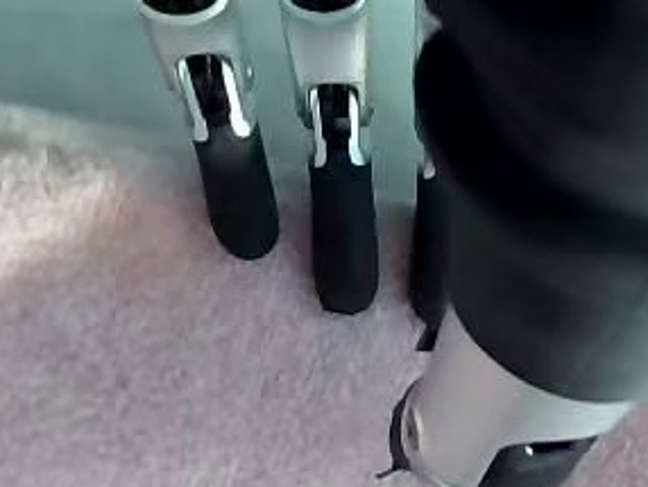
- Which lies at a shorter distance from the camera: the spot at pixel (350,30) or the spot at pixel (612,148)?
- The spot at pixel (612,148)
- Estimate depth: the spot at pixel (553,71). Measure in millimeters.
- 58 millimetres
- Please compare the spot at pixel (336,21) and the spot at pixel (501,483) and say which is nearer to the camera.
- The spot at pixel (501,483)
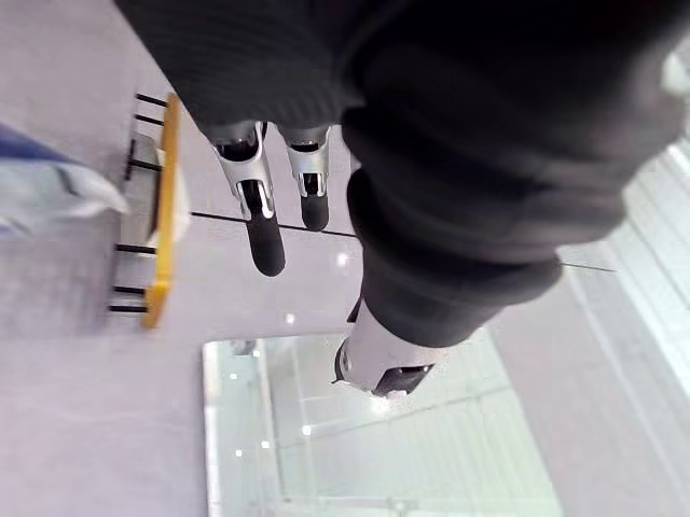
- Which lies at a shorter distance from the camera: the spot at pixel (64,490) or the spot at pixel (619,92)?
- The spot at pixel (619,92)
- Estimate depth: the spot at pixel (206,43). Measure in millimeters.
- 69 millimetres
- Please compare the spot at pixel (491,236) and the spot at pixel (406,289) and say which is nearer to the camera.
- The spot at pixel (491,236)
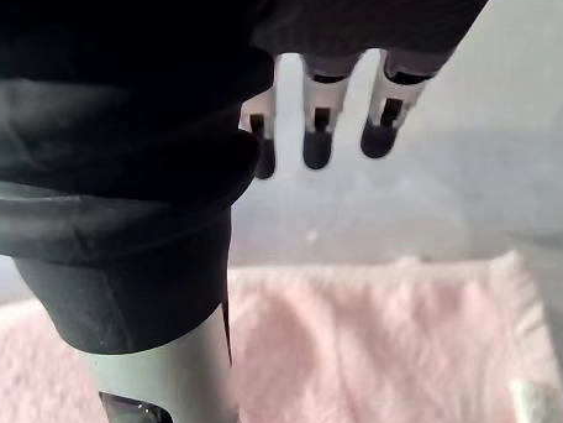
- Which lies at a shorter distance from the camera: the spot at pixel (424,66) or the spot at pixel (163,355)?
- The spot at pixel (163,355)
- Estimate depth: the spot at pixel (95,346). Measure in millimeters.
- 73 millimetres
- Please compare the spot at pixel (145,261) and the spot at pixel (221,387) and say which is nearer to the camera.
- The spot at pixel (145,261)
